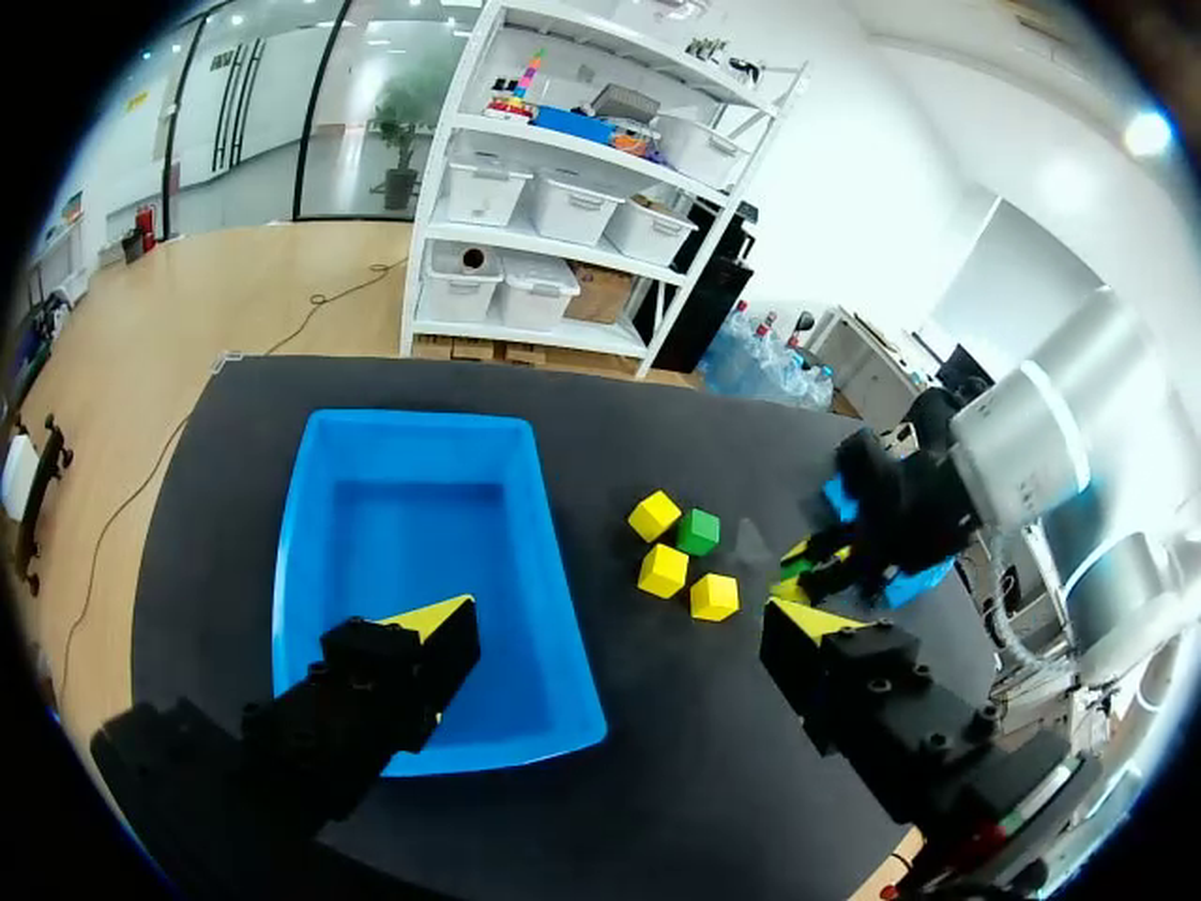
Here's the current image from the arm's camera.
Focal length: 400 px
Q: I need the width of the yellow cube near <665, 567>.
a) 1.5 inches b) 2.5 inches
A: a) 1.5 inches
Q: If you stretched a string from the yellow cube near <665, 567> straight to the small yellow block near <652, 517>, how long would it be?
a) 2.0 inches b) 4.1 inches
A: a) 2.0 inches
